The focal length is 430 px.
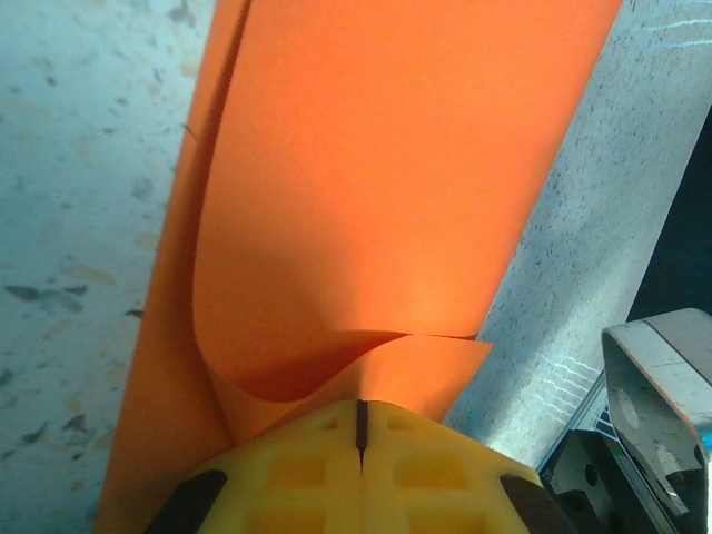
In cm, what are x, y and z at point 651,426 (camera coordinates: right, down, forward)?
(7.6, 4.1, 11.0)

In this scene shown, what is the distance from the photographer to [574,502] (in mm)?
134

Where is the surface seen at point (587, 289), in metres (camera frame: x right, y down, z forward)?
(0.137, 0.014, 0.254)

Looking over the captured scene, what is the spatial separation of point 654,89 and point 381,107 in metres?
0.209

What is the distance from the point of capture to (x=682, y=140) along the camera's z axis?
346mm

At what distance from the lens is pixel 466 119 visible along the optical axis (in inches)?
3.50

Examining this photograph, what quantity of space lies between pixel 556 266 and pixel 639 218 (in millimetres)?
177

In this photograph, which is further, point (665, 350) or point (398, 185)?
point (665, 350)

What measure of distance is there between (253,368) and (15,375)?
31 millimetres

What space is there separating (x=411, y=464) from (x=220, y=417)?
3.1 cm

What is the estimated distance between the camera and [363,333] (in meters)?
0.087

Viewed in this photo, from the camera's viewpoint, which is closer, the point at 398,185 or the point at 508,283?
the point at 398,185

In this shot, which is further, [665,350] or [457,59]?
[665,350]

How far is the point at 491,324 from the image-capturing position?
145 millimetres

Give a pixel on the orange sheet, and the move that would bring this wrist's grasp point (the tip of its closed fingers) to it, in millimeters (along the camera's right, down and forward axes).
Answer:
(389,167), offset (5, -52, -17)

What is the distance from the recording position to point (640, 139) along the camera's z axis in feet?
0.731

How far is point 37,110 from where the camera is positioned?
0.121 ft

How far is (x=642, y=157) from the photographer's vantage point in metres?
0.244
